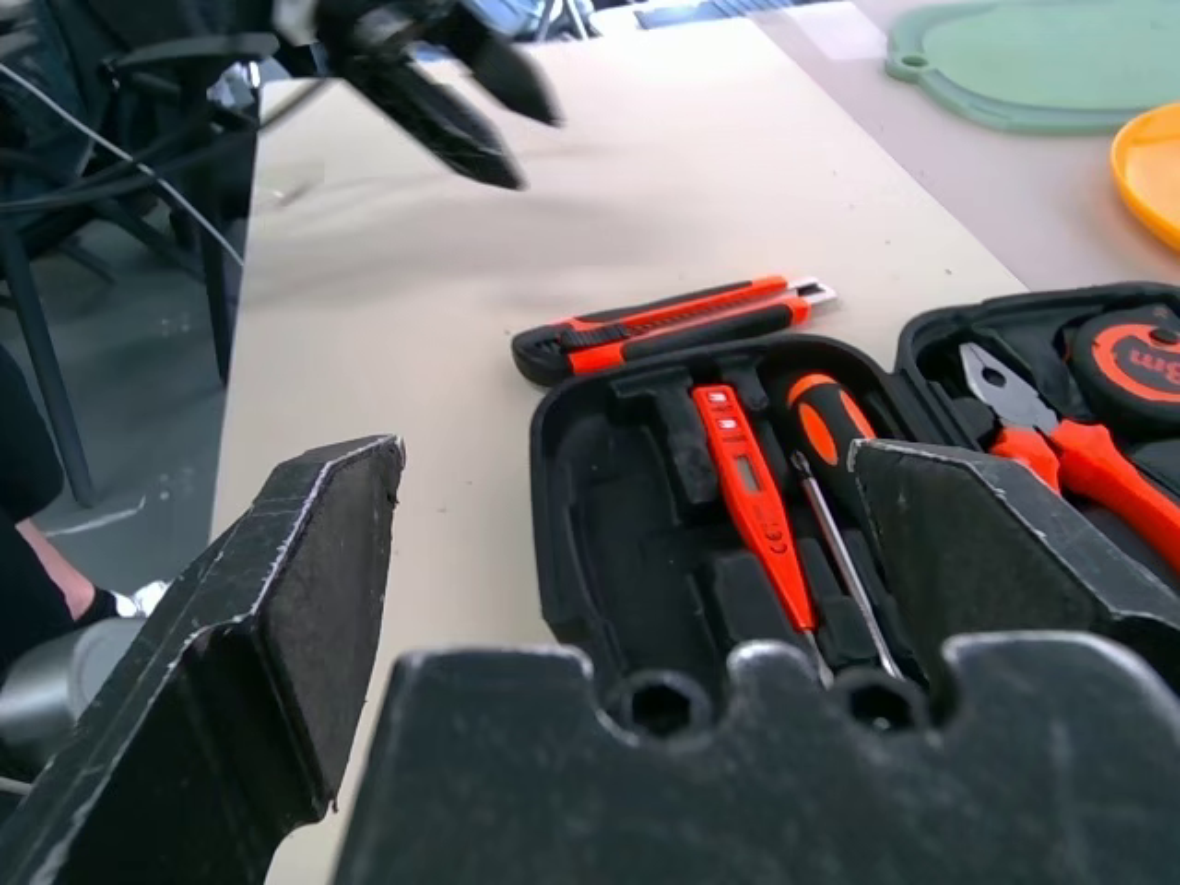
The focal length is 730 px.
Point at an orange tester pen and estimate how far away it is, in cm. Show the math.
Location: (749, 487)
Endpoints: (745, 543), (787, 524)
Apparent span = √((787 - 745)² + (543 - 524)²) = 46 px
Actual span ≈ 1.6 cm
Depth = focal length · actual span / apparent span = 730 · 1.6 / 46 = 25.4 cm
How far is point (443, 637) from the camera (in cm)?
25.2
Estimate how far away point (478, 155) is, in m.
0.340
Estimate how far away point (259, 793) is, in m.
0.063
